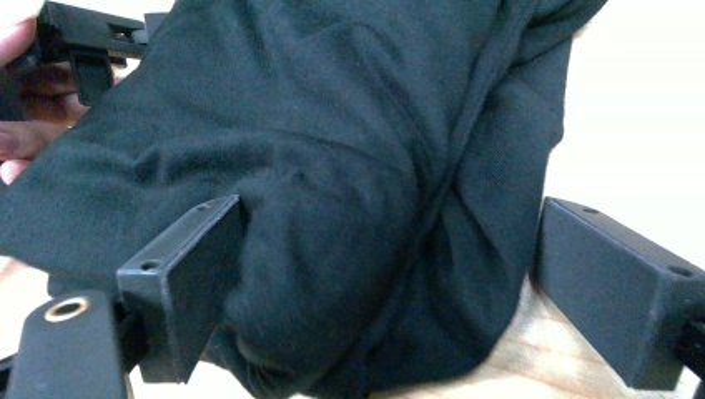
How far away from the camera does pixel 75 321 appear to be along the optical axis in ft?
0.183

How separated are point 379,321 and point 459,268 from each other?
25mm

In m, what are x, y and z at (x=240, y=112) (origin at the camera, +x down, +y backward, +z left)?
(-0.025, -0.105, 0.032)

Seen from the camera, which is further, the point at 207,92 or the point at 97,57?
the point at 97,57

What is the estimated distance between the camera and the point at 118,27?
0.627 ft

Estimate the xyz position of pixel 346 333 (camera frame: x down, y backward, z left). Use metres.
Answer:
(0.032, -0.085, 0.001)

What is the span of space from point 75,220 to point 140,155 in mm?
24

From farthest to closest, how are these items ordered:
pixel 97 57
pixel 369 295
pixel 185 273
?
1. pixel 97 57
2. pixel 369 295
3. pixel 185 273

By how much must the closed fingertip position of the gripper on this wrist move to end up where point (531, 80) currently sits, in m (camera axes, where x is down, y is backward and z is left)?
(-0.045, -0.003, -0.049)

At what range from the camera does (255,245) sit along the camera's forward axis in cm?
7.6

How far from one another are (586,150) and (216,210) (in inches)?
4.33

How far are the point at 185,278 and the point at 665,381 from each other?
0.279 ft

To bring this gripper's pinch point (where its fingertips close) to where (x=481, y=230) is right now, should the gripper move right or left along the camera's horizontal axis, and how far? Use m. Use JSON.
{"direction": "right", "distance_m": 0.025}

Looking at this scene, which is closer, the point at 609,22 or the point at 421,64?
the point at 421,64

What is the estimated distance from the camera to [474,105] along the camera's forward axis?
0.358 feet

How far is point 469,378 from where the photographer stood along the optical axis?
0.092 metres

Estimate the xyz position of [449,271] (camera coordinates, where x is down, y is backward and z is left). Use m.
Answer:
(0.019, -0.093, -0.025)

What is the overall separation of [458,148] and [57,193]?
0.380 feet

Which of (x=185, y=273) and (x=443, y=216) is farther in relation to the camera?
(x=443, y=216)

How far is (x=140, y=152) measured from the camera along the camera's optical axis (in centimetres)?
10.5

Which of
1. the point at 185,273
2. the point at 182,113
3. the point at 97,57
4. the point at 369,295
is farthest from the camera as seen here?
the point at 97,57

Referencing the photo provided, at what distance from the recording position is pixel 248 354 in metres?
0.072

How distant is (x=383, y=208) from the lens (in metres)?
0.081

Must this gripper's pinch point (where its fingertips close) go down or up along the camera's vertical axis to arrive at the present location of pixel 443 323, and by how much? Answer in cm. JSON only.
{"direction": "down", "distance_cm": 2.6}

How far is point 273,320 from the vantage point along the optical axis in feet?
0.219

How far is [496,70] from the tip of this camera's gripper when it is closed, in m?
0.060

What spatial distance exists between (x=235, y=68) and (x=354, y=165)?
6.4 cm
